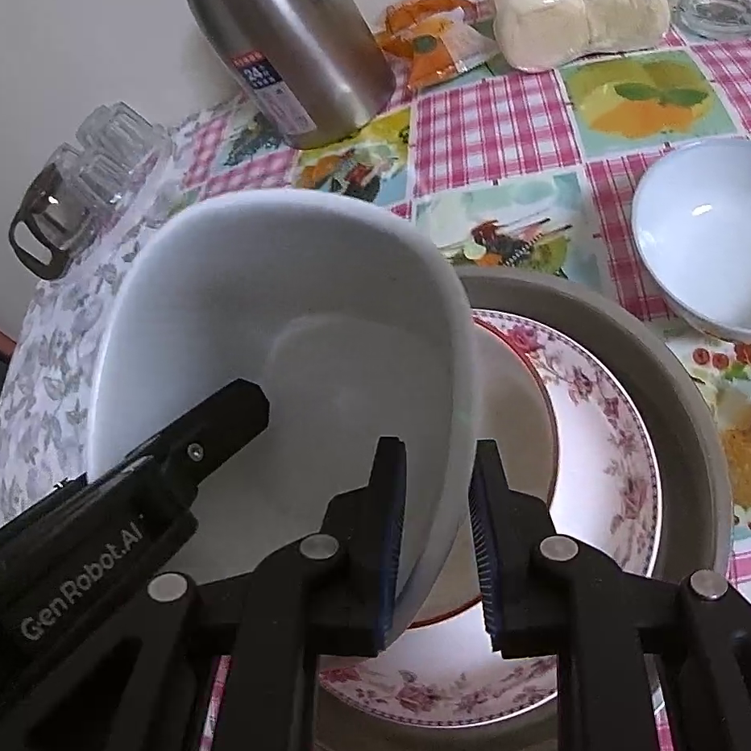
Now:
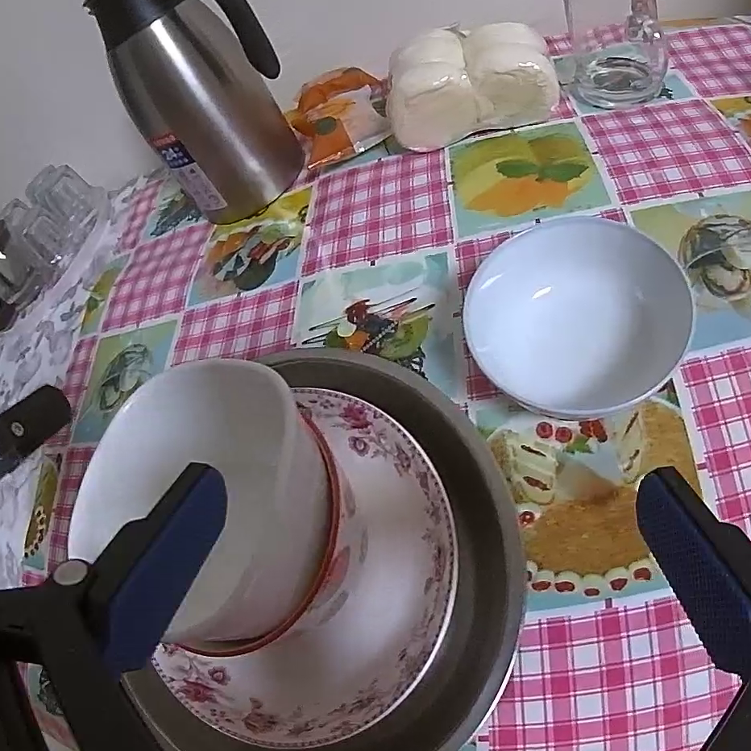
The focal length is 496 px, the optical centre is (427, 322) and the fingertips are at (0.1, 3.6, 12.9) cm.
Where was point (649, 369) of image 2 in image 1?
out of view
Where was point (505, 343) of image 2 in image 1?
[671, 262]
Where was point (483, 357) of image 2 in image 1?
[653, 275]
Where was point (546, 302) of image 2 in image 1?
[707, 220]
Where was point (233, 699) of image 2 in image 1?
[379, 673]
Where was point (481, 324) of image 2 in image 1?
[647, 240]
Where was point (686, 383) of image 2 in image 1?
out of view
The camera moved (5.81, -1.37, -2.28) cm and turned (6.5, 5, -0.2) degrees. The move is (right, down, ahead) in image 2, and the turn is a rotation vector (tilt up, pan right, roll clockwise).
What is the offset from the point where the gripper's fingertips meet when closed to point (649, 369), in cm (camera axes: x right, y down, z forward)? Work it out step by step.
Match in image 1: out of view, so can't triangulate
Depth ≈ 22.2 cm
Right of the camera ≈ 10.7 cm
Down from the camera ≈ 2.3 cm
Offset = (right, down, depth) - fingertips = (10.7, 2.3, 22.2) - (0.1, 3.6, 12.9) = (10.6, -1.3, 9.3) cm
Would the fingertips close on that exact spot? no
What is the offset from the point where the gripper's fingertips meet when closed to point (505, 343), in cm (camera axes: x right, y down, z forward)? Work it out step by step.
Match in image 1: (671, 262)
Lens distortion: too large to triangulate
Depth ≈ 26.4 cm
Right of the camera = (x - centre x) × depth / focal length = (505 - 427) × 26.4 / 496 = 4.2 cm
Down from the camera = (y - centre y) × depth / focal length = (343 - 322) × 26.4 / 496 = 1.1 cm
Offset = (right, down, depth) - fingertips = (4.2, 1.1, 26.4) - (0.1, 3.6, 12.9) = (4.1, -2.5, 13.5) cm
Would the fingertips close on that exact spot? no
